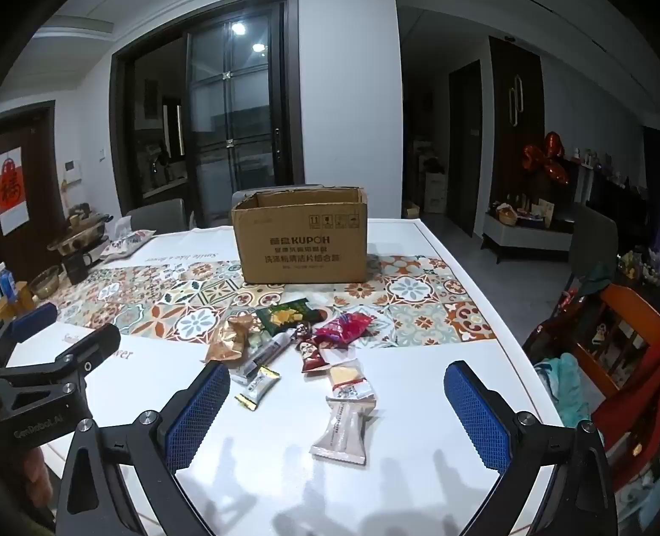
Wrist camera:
The additional distance from the camera to the surface at (147, 186), beyond the surface at (250, 324), is two hundred twelve centimetres.
Between the surface at (231, 97) and the surface at (365, 229), the one lying at greater depth is the surface at (231, 97).
Relative to the camera, the surface at (521, 101) sits at a depth of one hundred sixty-two centimetres.
The distance between the camera and the surface at (148, 193) comes out to two hundred one centimetres.
The surface at (478, 307) lies at roughly thirty-nine centimetres from the camera.
Taking depth into account, the surface at (521, 101) and the surface at (231, 97) are two hundred fifty-three centimetres apart.
